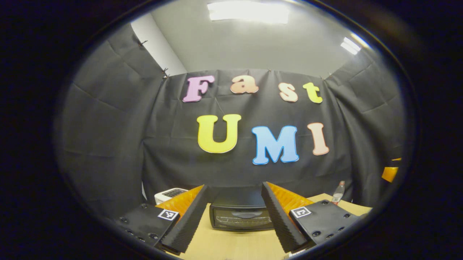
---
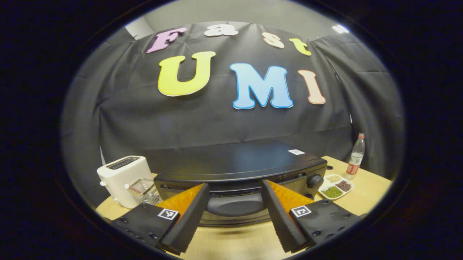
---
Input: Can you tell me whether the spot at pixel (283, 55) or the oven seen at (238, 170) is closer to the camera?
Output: The oven seen at (238, 170).
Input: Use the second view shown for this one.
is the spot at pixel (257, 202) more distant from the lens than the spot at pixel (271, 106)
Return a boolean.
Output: False
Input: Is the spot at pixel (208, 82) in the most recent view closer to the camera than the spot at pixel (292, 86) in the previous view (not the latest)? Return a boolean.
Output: True
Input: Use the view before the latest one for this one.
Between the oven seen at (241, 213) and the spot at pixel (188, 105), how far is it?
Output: 100.2 cm.
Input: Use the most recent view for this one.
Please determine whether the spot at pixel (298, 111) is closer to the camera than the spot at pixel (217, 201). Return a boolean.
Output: False
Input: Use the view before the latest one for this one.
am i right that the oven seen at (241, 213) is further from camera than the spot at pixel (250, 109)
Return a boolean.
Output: False
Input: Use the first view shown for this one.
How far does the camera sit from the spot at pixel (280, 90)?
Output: 99.1 cm.
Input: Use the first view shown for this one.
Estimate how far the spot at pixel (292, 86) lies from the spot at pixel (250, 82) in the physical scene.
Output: 44.2 cm.
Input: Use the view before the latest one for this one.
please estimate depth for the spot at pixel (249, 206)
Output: 37.0 cm.
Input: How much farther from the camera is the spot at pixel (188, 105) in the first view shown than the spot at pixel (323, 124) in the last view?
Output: 35.9 cm.
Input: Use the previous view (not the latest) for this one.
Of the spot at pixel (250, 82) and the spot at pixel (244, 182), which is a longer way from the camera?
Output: The spot at pixel (250, 82).
